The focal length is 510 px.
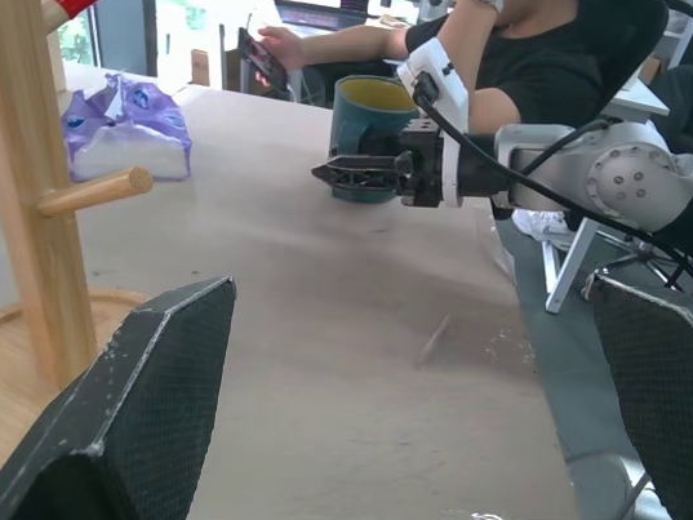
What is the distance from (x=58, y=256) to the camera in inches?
8.48

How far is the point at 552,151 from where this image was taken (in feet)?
1.056

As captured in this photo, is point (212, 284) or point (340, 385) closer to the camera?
point (212, 284)

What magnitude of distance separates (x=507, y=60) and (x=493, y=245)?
0.532m

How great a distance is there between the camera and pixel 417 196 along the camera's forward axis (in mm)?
376

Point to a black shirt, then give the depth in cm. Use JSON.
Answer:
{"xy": [522, 43], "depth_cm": 85.1}

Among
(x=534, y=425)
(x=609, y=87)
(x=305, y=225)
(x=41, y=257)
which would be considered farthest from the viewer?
(x=609, y=87)

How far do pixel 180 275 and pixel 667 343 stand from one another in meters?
0.322

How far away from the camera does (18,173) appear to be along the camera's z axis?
0.186 metres

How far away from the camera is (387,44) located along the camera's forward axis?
3.459 feet

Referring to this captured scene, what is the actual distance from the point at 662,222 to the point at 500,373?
5.66 inches

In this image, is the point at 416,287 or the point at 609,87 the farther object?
the point at 609,87

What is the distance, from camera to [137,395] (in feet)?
0.210

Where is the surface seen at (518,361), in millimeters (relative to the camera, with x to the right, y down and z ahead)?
(112, 66, 326)

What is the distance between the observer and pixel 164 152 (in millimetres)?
446

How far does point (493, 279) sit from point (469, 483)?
0.631 feet

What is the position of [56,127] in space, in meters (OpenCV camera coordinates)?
(-0.107, -0.049, 0.190)

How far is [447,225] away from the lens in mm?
473
